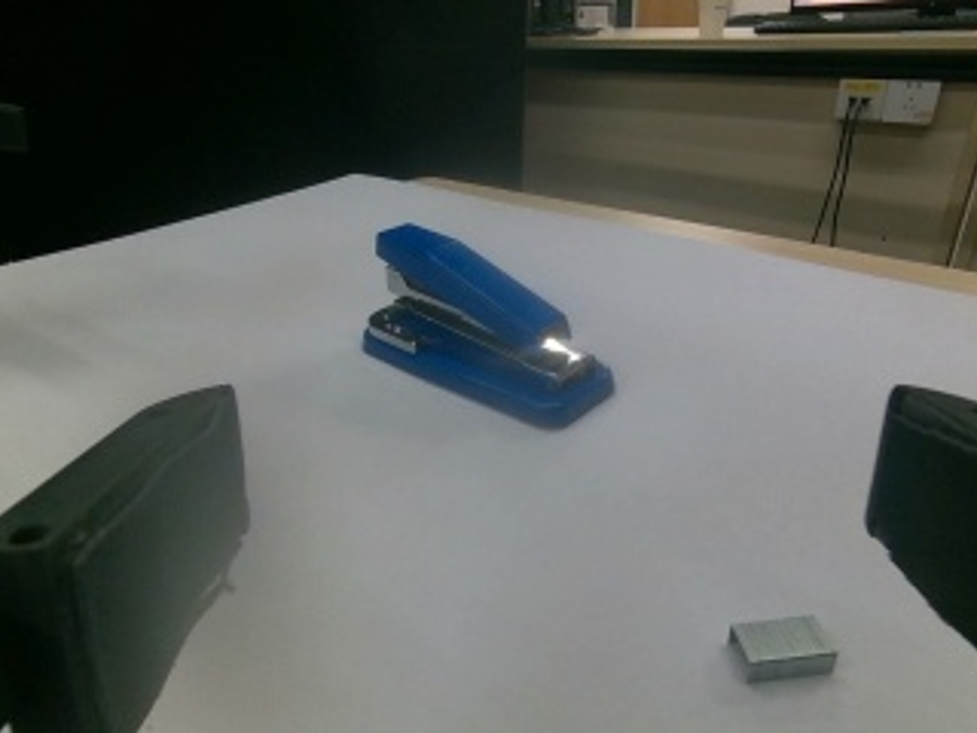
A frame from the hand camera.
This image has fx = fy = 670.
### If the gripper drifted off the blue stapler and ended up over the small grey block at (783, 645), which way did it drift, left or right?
Right.

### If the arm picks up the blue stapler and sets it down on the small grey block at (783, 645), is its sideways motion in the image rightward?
Yes.

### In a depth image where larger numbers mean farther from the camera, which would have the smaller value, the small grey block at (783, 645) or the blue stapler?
The small grey block.

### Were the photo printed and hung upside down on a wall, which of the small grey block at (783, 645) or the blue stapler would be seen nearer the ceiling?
The small grey block.

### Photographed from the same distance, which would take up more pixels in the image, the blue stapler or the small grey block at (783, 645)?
The blue stapler.

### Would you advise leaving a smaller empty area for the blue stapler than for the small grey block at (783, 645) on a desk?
No.

